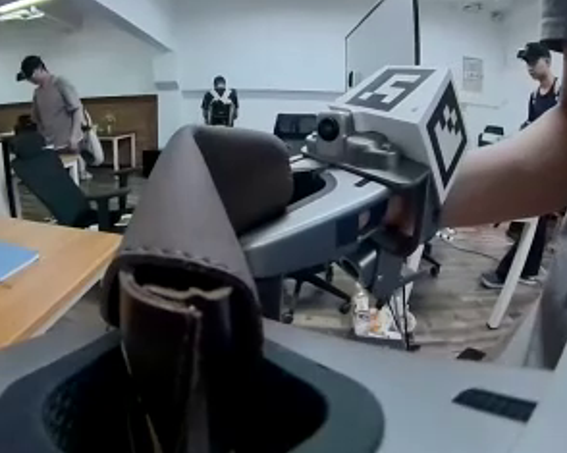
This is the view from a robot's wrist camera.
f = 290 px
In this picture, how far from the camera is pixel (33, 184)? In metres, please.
1.153 m.

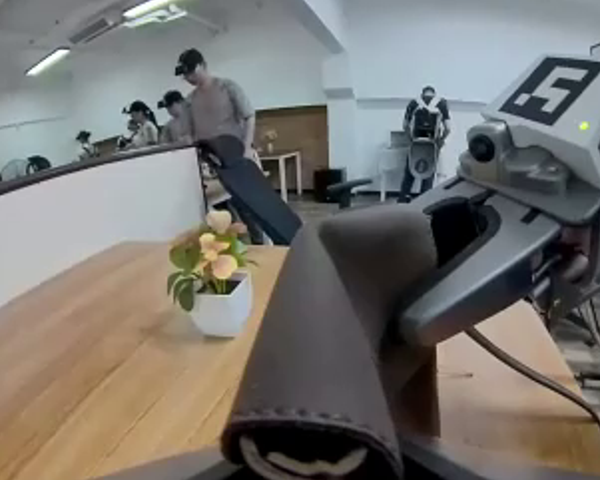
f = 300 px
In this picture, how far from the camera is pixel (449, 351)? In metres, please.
0.312 m.

